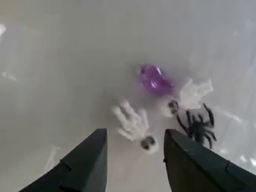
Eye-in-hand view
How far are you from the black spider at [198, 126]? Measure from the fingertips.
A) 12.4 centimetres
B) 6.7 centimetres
B

